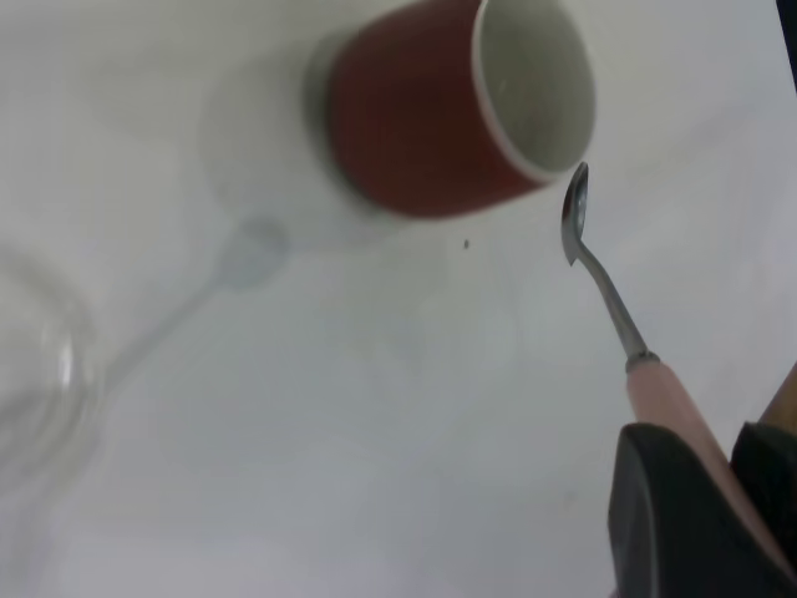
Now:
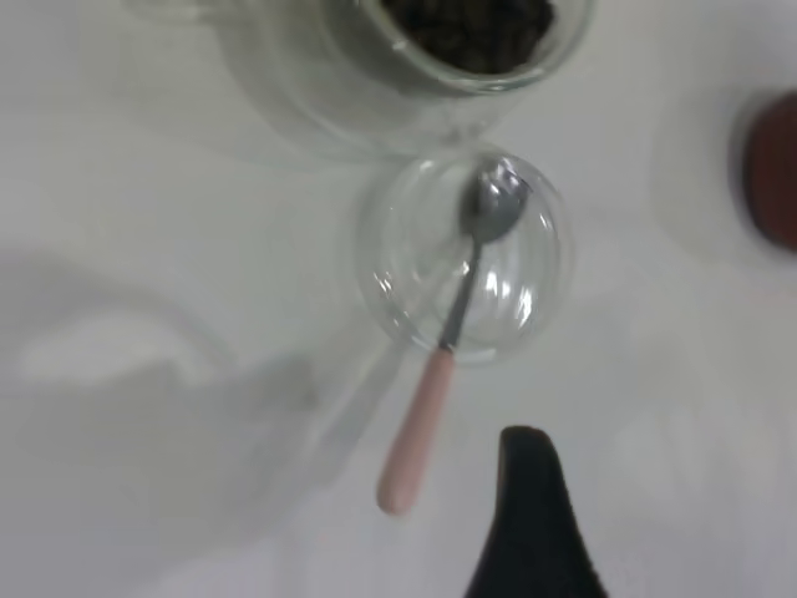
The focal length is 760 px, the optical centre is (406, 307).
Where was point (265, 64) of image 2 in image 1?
out of view
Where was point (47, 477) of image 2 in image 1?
out of view
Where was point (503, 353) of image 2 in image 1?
[85, 455]
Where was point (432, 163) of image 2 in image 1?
out of view
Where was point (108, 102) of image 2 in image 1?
out of view
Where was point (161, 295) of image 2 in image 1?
out of view
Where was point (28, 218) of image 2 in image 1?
out of view
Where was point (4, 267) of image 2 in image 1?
out of view
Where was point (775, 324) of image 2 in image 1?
[409, 293]
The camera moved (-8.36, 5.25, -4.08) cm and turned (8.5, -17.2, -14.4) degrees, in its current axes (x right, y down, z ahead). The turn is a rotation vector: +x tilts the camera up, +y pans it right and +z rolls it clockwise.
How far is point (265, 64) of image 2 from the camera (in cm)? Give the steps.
Same point in image 1: out of view, so can't triangulate
Depth ≈ 27.6 cm
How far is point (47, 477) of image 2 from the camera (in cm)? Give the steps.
Same point in image 1: out of view, so can't triangulate
Depth ≈ 23.9 cm
